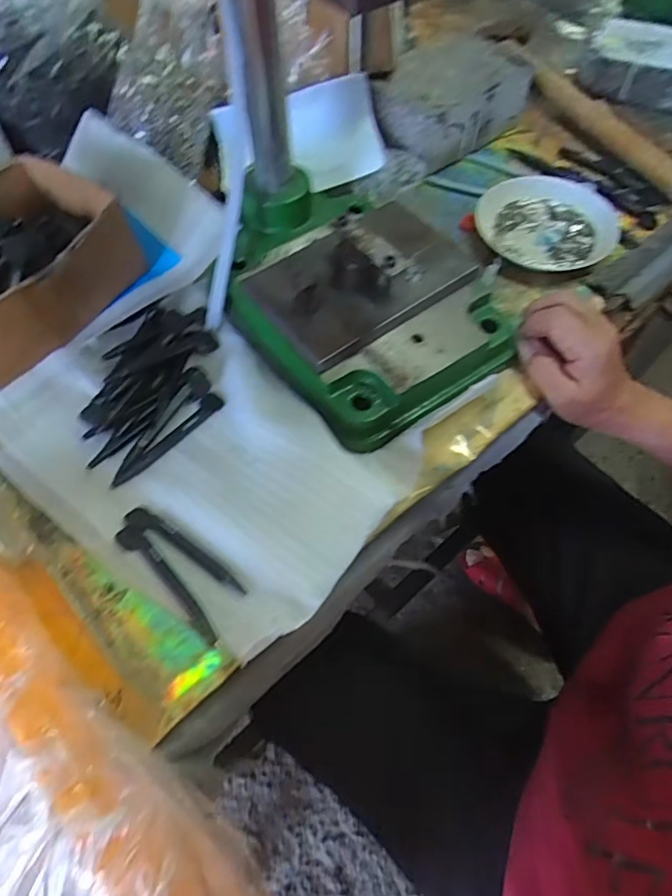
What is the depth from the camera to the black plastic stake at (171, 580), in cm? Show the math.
Edge pixels: (120, 530), (217, 638)
Real span across the view ≈ 8.9 cm
Apparent span = √((217 − 120)² + (638 − 530)²) = 145 px
Focal length ≈ 550 px
Depth = focal length × real span / apparent span = 550 × 8.9 / 145 = 33.8 cm
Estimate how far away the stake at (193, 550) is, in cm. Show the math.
Edge pixels: (124, 516), (244, 588)
Real span across the view ≈ 8.8 cm
Apparent span = √((244 − 124)² + (588 − 516)²) = 140 px
Depth = focal length × real span / apparent span = 550 × 8.8 / 140 = 34.6 cm
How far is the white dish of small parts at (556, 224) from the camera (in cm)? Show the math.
Edge pixels: (474, 224), (621, 224)
Real span across the view ≈ 13.0 cm
Apparent span = 621 − 474 = 147 px
Depth = focal length × real span / apparent span = 550 × 13.0 / 147 = 48.6 cm
